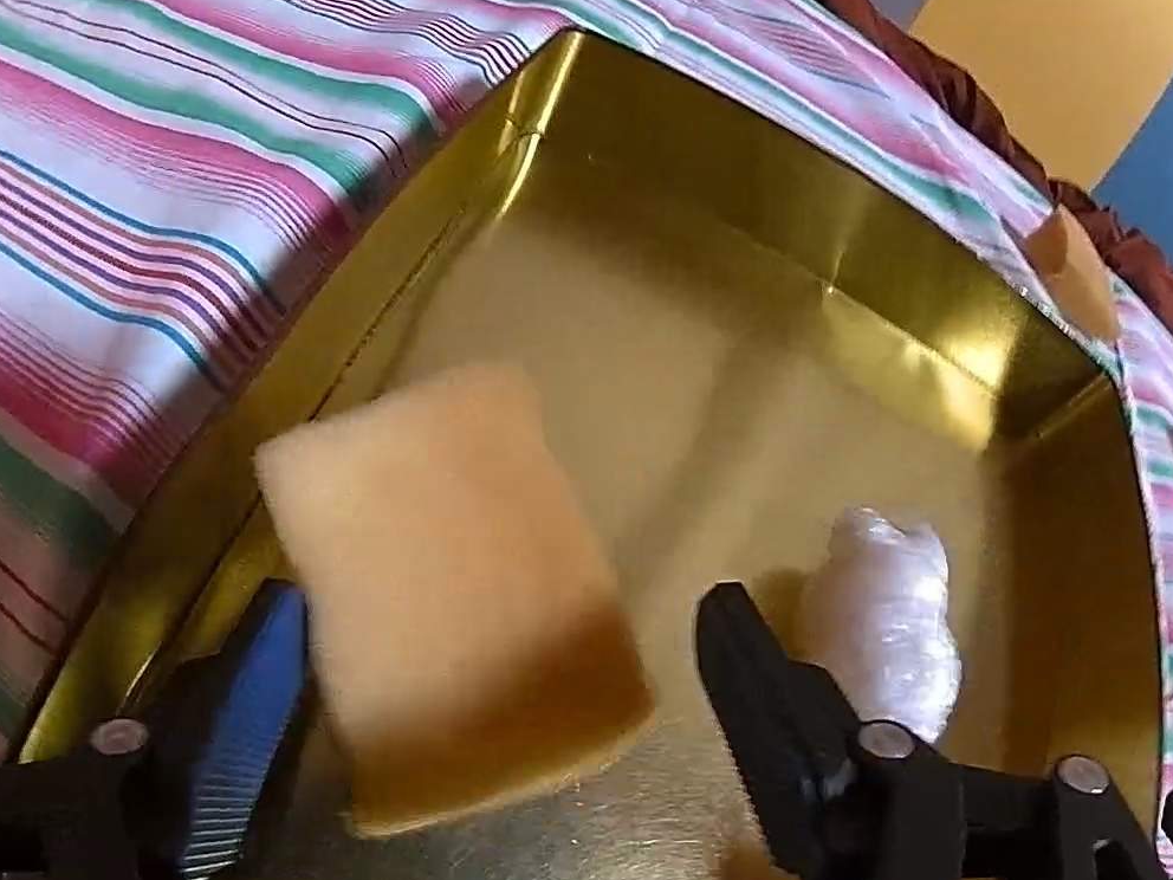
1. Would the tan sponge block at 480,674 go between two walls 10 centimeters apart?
Yes
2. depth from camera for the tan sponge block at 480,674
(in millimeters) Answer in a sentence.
Relative to the camera, the tan sponge block at 480,674 sits at a depth of 114 millimeters.
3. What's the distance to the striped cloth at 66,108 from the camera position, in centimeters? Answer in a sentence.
In this image, the depth of the striped cloth at 66,108 is roughly 21 centimeters.
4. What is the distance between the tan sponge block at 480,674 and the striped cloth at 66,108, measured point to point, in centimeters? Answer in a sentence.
As the crow flies, the tan sponge block at 480,674 to the striped cloth at 66,108 is 23 centimeters.
